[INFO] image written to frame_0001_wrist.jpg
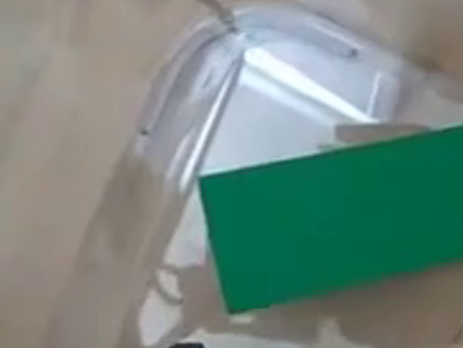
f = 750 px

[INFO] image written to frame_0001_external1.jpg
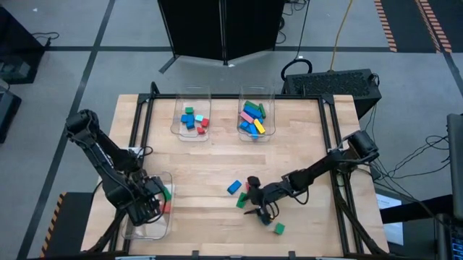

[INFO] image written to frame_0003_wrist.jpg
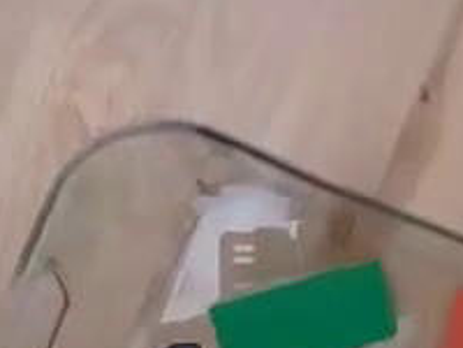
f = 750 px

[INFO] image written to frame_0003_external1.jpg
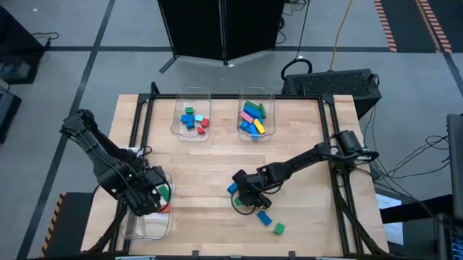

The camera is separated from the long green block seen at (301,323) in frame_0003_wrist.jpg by 259 millimeters.
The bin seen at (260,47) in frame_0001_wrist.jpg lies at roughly 189 millimeters from the camera.
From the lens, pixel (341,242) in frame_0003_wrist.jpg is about 278 millimeters away.
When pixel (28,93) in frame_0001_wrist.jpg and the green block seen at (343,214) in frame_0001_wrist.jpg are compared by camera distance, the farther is pixel (28,93) in frame_0001_wrist.jpg.
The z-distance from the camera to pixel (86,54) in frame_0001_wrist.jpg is 198 millimeters.
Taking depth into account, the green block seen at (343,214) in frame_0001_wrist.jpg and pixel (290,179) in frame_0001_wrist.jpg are 15 millimeters apart.
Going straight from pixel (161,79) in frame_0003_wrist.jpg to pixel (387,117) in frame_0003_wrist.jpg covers 85 millimeters.
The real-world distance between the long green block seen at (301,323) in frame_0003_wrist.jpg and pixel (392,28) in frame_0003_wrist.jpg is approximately 112 millimeters.
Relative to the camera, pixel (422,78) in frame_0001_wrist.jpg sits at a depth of 182 millimeters.
